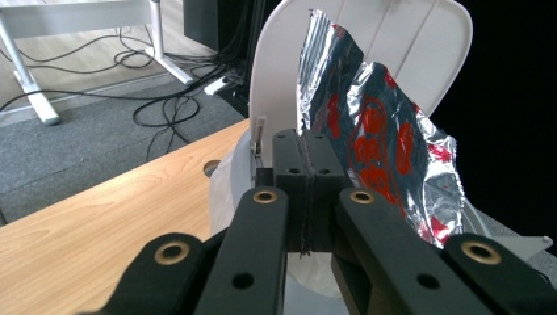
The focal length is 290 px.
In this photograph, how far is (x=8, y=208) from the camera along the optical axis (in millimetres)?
1035

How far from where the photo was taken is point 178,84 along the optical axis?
5.830ft

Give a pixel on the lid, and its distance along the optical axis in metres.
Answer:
[421, 45], 0.205 metres

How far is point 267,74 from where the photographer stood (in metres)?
0.188

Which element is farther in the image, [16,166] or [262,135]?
[16,166]

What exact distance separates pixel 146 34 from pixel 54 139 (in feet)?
3.791

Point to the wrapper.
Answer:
(384,143)

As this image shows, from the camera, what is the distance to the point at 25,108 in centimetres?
137.6

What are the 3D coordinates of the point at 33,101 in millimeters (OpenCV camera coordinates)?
(-1199, -275, 1384)

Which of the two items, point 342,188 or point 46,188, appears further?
point 46,188

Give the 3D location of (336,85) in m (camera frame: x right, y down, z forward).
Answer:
(0.031, -0.038, 0.151)

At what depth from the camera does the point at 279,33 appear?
172 mm

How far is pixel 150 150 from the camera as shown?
1.357 m

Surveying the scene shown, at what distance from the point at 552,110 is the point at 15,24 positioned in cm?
198.4

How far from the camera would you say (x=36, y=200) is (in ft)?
3.523

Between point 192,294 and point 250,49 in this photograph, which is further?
point 250,49

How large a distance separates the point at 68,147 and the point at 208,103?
2.403 ft

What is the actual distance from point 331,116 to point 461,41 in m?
0.136

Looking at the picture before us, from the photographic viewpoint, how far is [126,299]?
0.164 feet
